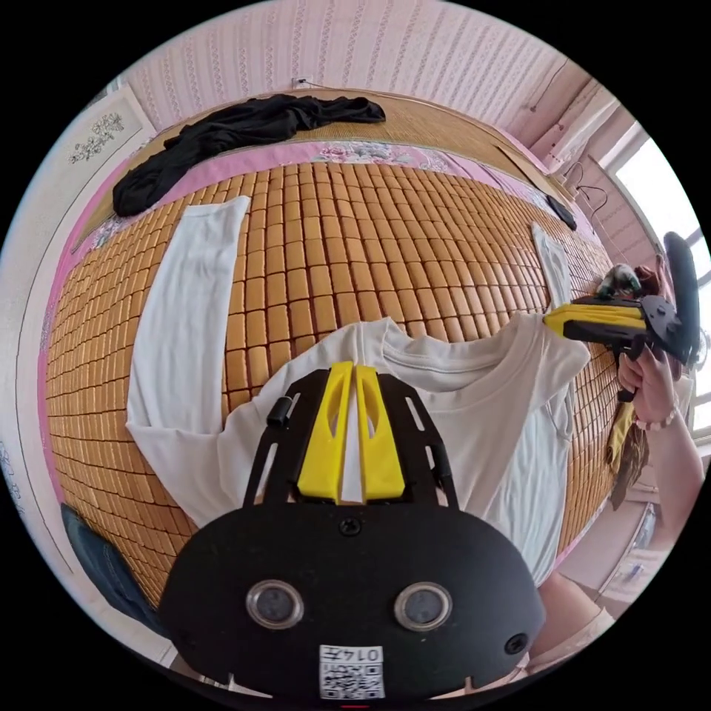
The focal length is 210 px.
How far from the camera would you say the white long sleeve shirt @ (474, 415) is (mm)?
The distance between the camera and the white long sleeve shirt @ (474, 415) comes out to 222 mm.
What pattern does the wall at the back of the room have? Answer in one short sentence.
The pale pink wall has a striped, decorative wallpaper pattern.
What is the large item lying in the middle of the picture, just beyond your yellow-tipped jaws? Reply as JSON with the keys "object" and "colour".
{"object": "long-sleeved shirt", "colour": "white"}
How far is the bamboo mat @ (371, 244) from me, looking through this camera (mm)?
Measured from the camera, the bamboo mat @ (371, 244) is 251 mm away.
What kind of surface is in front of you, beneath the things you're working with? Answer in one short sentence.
It is a brown mat made of many small rectangular tiles, laid over what looks like a bed.
